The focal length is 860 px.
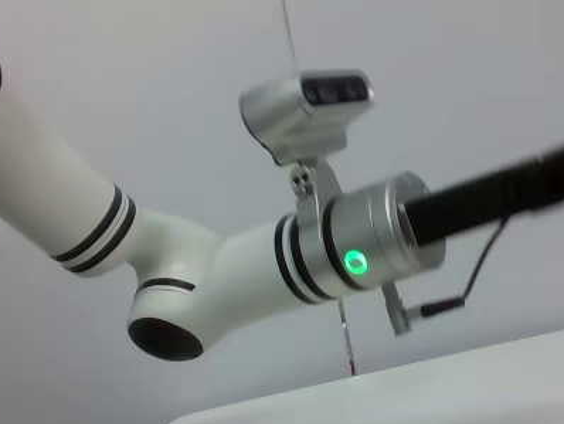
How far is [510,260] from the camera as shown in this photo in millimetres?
862

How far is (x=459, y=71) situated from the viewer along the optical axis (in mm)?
846

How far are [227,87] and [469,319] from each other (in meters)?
0.336

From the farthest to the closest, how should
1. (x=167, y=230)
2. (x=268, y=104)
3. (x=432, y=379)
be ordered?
(x=432, y=379) > (x=167, y=230) > (x=268, y=104)

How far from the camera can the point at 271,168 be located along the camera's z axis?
843 millimetres

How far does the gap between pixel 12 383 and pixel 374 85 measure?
0.448 m

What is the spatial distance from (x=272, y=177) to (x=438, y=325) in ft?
0.740

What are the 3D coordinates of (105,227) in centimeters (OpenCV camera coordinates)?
(-11.3, 1.0, 56.1)

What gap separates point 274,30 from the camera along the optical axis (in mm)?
833

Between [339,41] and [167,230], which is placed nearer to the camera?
[167,230]

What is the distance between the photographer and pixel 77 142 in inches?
32.58

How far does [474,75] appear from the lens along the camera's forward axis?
84.7cm

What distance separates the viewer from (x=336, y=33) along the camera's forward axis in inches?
32.93

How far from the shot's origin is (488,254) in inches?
33.60

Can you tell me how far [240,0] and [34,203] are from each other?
368mm

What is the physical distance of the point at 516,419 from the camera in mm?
630

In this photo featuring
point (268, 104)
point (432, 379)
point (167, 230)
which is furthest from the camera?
point (432, 379)

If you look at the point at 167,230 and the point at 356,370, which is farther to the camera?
the point at 356,370

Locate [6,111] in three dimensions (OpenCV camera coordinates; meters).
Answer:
(-0.159, -0.058, 0.513)

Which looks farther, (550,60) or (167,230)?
(550,60)

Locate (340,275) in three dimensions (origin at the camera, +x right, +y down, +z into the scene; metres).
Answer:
(0.036, 0.039, 0.522)

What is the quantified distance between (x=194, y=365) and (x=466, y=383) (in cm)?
26.3

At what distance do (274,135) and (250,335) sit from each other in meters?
0.373
